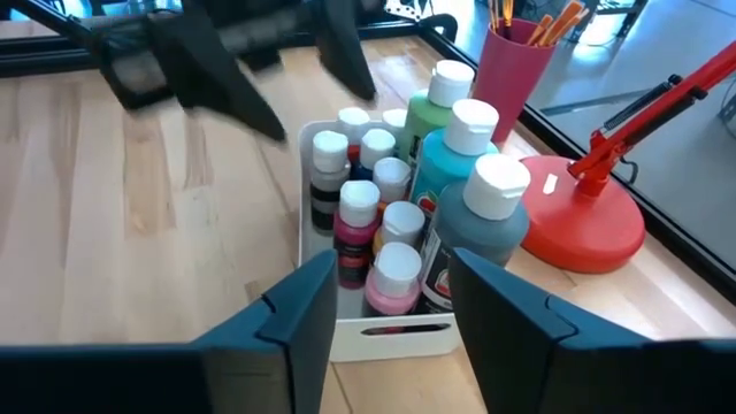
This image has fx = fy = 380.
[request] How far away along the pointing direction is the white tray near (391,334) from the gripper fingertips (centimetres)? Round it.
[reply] 10 centimetres.
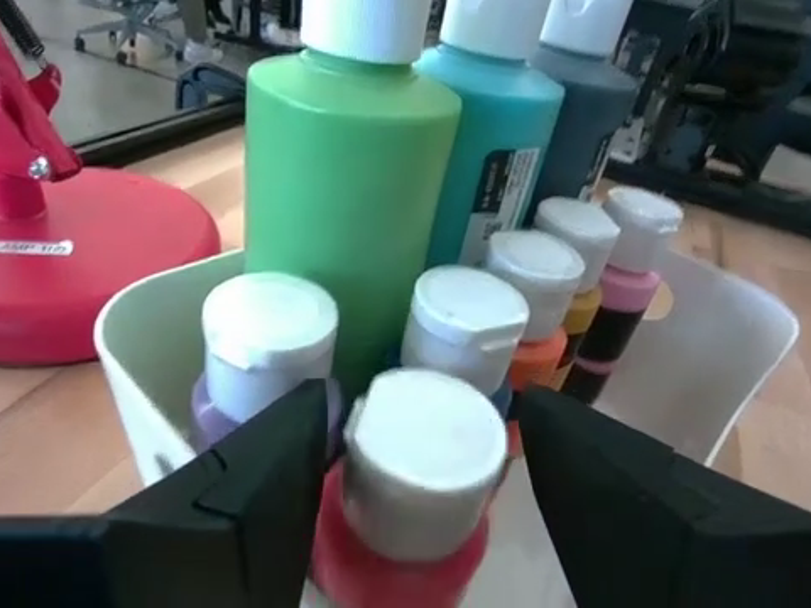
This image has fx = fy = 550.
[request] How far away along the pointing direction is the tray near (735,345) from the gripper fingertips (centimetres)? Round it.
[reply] 9 centimetres.
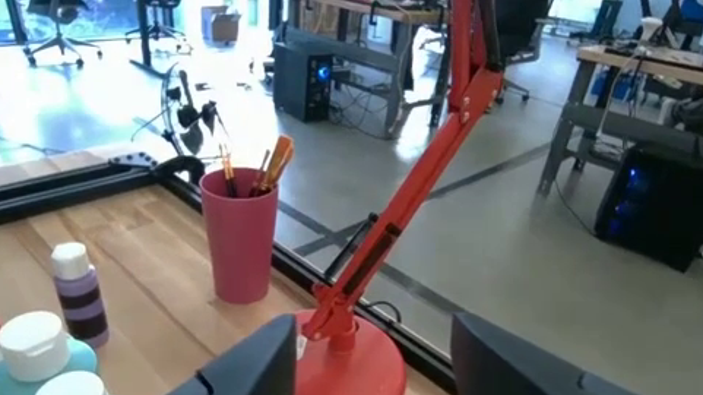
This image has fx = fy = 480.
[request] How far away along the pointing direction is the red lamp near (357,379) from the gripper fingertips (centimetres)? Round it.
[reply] 24 centimetres.
